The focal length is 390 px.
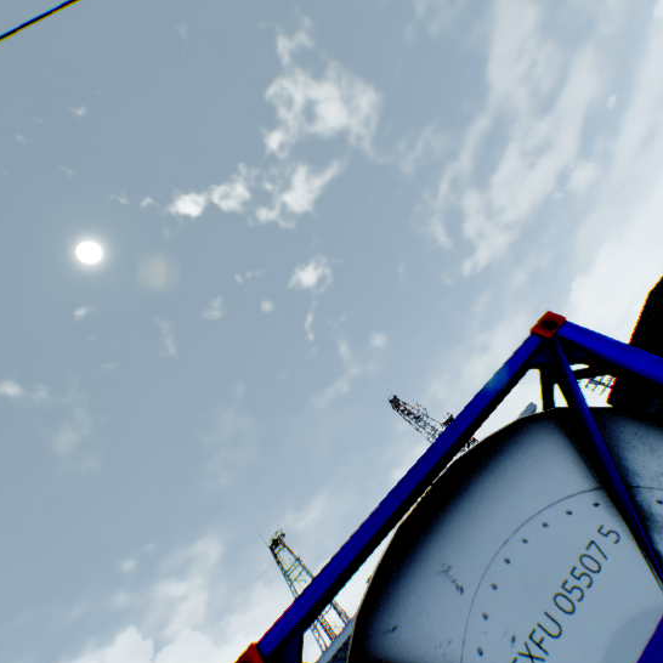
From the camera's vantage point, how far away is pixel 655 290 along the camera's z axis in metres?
22.5

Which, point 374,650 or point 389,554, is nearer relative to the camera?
point 374,650

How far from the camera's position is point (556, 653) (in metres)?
1.76

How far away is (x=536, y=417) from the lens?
2650mm

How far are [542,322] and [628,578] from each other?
4.95ft

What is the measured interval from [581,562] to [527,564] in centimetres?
23

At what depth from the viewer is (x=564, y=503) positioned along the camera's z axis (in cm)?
216

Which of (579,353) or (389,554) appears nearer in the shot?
(389,554)

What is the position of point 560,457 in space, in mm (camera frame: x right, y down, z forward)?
(1332, 733, 2359)

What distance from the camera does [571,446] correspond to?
7.85 ft

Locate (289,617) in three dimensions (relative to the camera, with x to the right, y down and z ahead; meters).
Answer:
(-0.23, 1.52, 2.11)

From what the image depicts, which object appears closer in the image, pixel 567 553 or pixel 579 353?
pixel 567 553

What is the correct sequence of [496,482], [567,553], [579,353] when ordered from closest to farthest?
[567,553], [496,482], [579,353]

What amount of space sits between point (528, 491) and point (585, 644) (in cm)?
68

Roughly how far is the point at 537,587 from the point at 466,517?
445 mm

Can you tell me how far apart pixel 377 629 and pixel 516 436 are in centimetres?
139

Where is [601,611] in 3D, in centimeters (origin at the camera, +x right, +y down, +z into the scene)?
(118, 123, 180)

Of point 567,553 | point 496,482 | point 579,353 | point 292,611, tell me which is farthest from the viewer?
point 579,353

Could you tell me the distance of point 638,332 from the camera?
81.3ft

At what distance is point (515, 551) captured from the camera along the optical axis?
2.08m

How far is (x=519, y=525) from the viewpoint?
7.10 feet

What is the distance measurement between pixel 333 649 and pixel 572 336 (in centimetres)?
270

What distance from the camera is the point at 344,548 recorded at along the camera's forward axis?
2.24 meters
